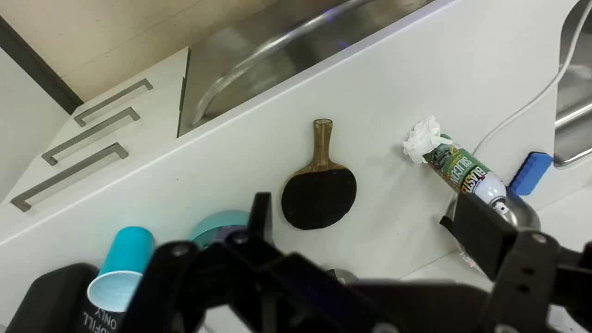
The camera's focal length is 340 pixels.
distance from camera to the spot at pixel (179, 83): 740 mm
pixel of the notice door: not in the image
pixel of the crumpled tissue: (422, 138)
distance from camera to the blue block: 705 mm
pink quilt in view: N
nearer the camera, the spot at pixel (521, 240) or the spot at pixel (549, 185): the spot at pixel (521, 240)
